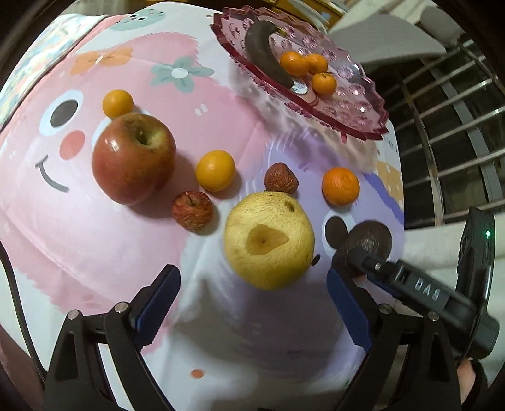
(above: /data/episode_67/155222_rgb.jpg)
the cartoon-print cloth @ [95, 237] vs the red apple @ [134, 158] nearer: the red apple
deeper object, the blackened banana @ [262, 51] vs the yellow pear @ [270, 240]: the blackened banana
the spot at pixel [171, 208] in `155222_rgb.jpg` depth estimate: 15.1 cm
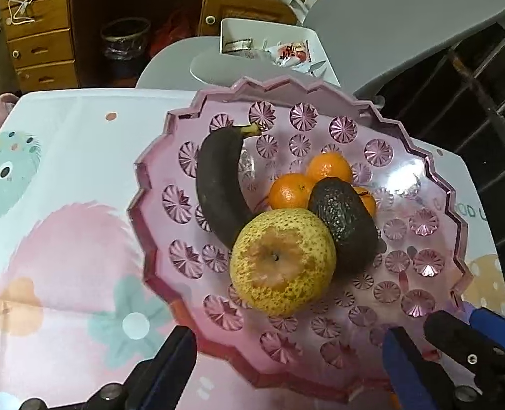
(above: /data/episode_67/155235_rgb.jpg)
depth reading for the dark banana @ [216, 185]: 21.9 cm
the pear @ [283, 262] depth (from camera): 17.4 cm
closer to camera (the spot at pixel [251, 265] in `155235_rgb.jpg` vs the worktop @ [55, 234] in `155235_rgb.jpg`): the spot at pixel [251, 265] in `155235_rgb.jpg`
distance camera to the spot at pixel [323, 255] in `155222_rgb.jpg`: 19.8 cm
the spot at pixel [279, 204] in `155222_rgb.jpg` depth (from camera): 12.4 cm
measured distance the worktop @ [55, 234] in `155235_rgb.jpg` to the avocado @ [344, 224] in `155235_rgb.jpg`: 23.8 cm
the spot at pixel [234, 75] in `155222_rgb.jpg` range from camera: 20.3 cm
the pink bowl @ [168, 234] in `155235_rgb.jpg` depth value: 19.0 cm
